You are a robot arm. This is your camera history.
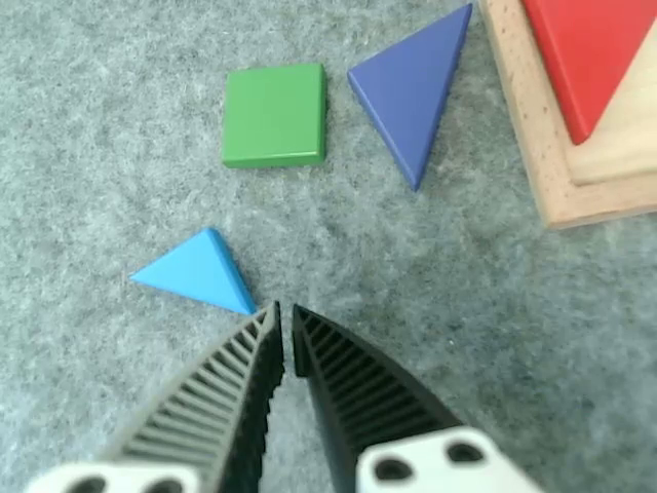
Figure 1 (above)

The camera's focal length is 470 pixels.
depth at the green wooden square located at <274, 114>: 16.3 cm
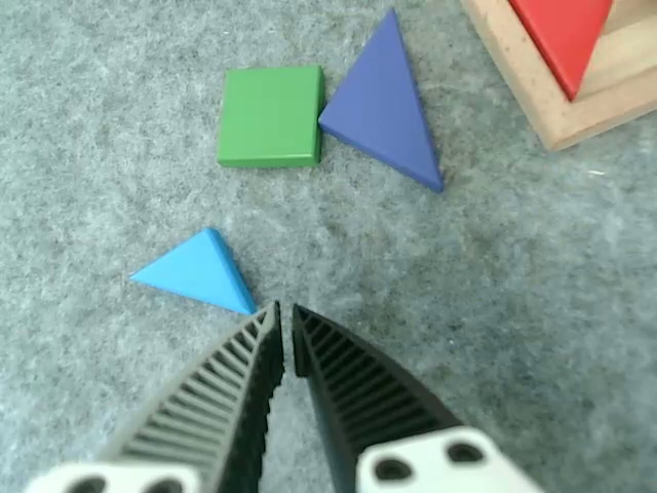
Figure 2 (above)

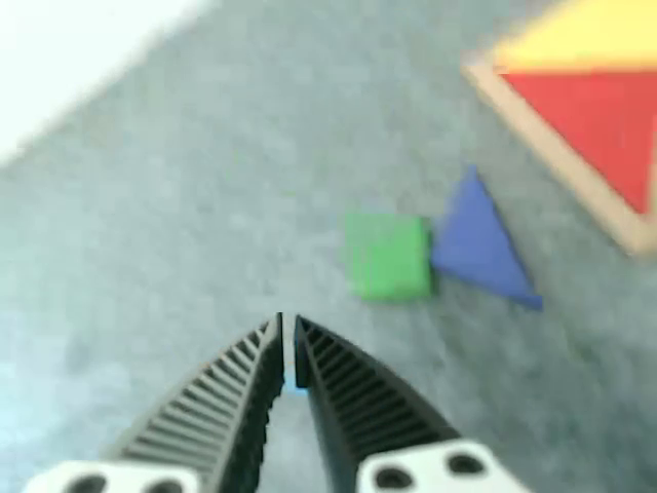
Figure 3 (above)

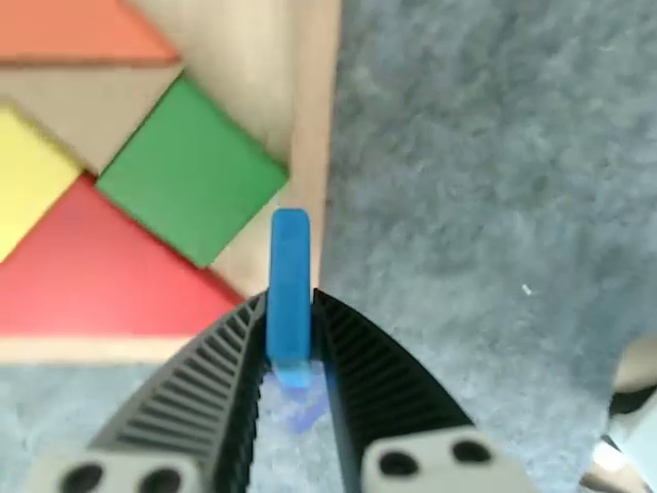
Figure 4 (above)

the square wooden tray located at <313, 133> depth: 11.8 cm
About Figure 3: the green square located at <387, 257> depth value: 21.0 cm
